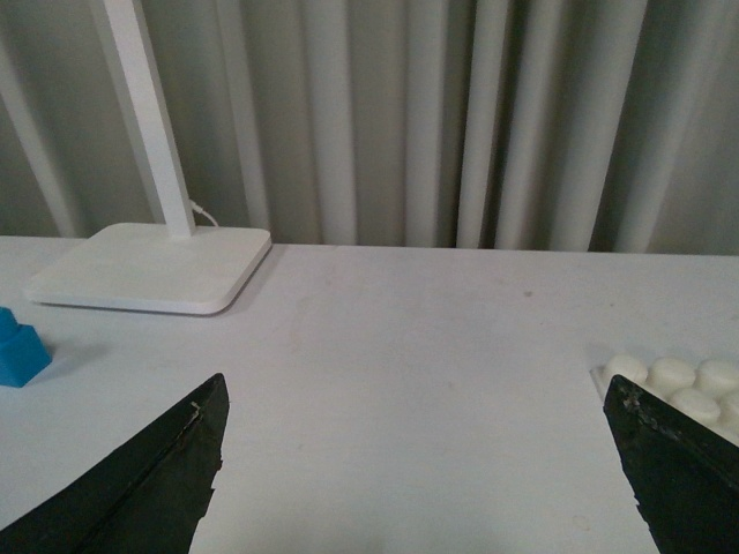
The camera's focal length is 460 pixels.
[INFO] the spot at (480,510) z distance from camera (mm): 258
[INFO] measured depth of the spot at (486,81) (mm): 463
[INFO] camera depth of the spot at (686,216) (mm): 544
